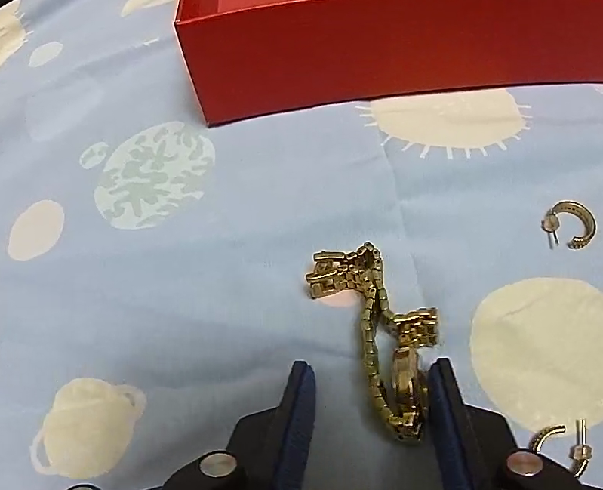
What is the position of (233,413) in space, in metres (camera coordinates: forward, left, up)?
(0.124, 0.020, -0.046)

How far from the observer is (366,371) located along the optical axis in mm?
125

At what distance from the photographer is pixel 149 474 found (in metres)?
0.117

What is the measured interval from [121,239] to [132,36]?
137mm

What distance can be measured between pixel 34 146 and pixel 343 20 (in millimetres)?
154

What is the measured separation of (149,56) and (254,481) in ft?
0.686

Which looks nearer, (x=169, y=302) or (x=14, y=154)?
(x=169, y=302)

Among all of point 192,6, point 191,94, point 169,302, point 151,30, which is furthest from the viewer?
point 151,30

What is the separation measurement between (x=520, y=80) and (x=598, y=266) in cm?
8.9

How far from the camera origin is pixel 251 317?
0.456 feet

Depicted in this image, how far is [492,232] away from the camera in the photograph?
143mm

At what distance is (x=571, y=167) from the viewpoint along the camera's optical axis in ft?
0.501

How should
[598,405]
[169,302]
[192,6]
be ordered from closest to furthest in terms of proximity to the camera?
[598,405] < [169,302] < [192,6]

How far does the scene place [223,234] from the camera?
15.6 cm

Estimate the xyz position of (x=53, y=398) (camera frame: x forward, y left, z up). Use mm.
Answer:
(132, 83, -48)

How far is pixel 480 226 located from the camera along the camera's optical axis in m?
0.144

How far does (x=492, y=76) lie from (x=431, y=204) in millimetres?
69

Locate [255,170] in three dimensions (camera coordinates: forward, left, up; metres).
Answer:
(0.168, 0.017, 0.027)

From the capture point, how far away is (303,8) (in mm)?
141

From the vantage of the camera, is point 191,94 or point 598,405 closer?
point 598,405

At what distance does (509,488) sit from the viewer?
0.067 metres

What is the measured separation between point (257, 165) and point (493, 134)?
0.089 m

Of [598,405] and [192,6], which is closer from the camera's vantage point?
[598,405]
